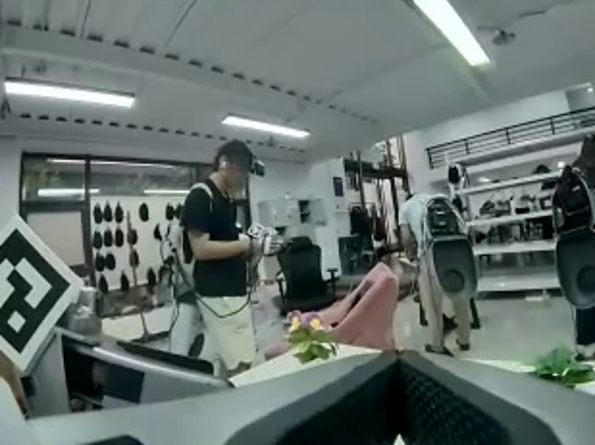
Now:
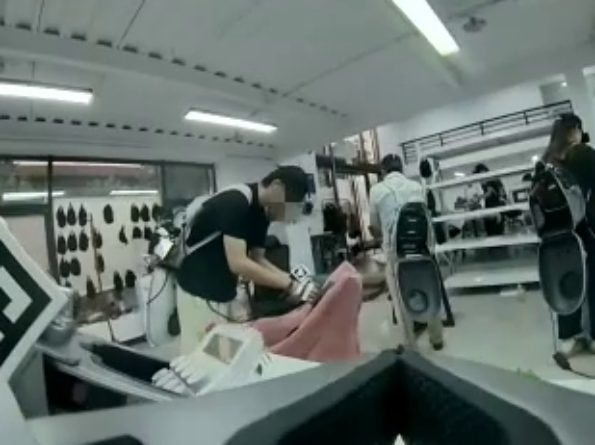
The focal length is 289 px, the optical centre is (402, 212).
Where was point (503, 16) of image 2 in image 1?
[532, 28]
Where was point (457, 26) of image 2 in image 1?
[487, 38]
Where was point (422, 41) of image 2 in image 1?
[454, 52]
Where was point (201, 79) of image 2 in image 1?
[238, 87]
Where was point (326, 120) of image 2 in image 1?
[357, 126]
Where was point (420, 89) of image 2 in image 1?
[450, 98]
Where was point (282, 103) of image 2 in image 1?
[315, 109]
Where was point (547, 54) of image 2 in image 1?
[574, 64]
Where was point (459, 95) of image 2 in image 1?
[487, 103]
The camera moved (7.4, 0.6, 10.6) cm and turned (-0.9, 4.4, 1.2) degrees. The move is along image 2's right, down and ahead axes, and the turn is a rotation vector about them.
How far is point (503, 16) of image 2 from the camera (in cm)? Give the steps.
In image 1: (532, 28)
Lens distortion: too large to triangulate
Estimated depth ≈ 252.2 cm
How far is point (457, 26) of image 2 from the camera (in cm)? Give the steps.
In image 1: (487, 38)
Lens distortion: too large to triangulate
Estimated depth ≈ 261.4 cm
